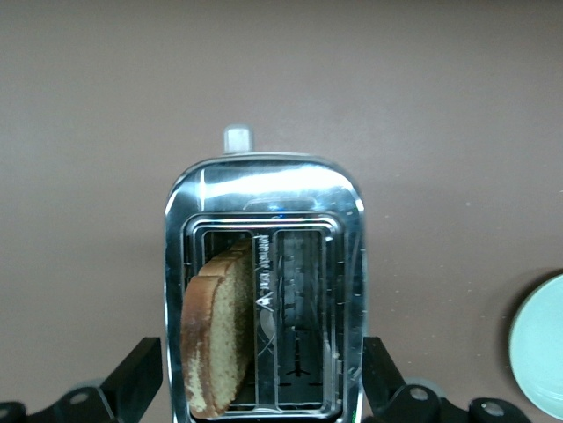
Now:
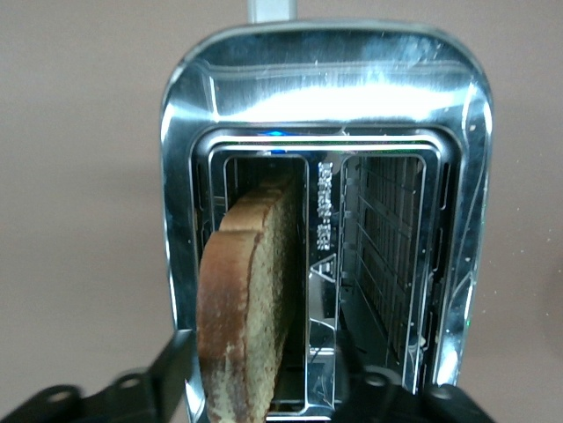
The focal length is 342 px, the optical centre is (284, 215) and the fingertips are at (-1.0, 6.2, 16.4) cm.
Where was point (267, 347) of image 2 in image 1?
[228, 357]
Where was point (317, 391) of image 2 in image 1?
[264, 393]
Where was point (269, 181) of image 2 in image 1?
[236, 247]
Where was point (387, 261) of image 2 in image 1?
[313, 301]
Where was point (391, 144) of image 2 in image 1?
[304, 223]
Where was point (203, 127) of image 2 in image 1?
[191, 214]
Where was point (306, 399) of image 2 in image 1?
[257, 401]
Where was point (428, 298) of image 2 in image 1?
[337, 323]
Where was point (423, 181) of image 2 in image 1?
[323, 245]
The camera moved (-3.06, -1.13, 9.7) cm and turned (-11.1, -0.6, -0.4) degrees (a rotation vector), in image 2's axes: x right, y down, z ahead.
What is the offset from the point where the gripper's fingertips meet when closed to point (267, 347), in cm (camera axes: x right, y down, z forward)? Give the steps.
In image 1: (228, 357)
Lens distortion: small
With the camera's turn undone = (228, 357) rotated by (11.1, 0.6, 0.4) degrees = (234, 284)
Disparity in y = 284 − 347 = -63 px
Pixels from centre = 284 − 215 = 69 px
Depth = (focal length × move down − pixels from centre × move ahead) / disparity = (342 × (-1.13) − 69 × 9.7) / (-63) = (-386.46 − 669.3) / (-63) = -1055.76 / (-63) = 16.8 cm
Right of the camera = (x − centre x) × depth / focal length = (267 − 284) × 16.8 / 342 = -0.8 cm
Down from the camera = (y − centre y) × depth / focal length = (347 − 215) × 16.8 / 342 = 6.5 cm
Offset = (right, down, depth) − fingertips = (-0.8, 6.5, 16.8) − (-1.0, 6.2, 16.4) = (0.2, 0.3, 0.4) cm
Between the fingers? yes
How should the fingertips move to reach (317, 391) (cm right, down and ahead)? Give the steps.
In image 1: (264, 393)
Lens distortion: small
With the camera's turn undone = (264, 393) rotated by (11.1, 0.6, 0.4) degrees = (268, 315)
Disparity in y = 315 − 391 = -76 px
Pixels from centre = 315 − 215 = 100 px
Depth = (focal length × move down − pixels from centre × move ahead) / disparity = (342 × (-1.13) − 100 × 9.7) / (-76) = (-386.46 − 970) / (-76) = -1356.46 / (-76) = 17.8 cm
Right of the camera = (x − centre x) × depth / focal length = (317 − 284) × 17.8 / 342 = 1.7 cm
Down from the camera = (y − centre y) × depth / focal length = (391 − 215) × 17.8 / 342 = 9.2 cm
Offset = (right, down, depth) − fingertips = (1.7, 9.2, 17.8) − (-1.0, 6.2, 16.4) = (2.7, 3.0, 1.4) cm
Between the fingers? no
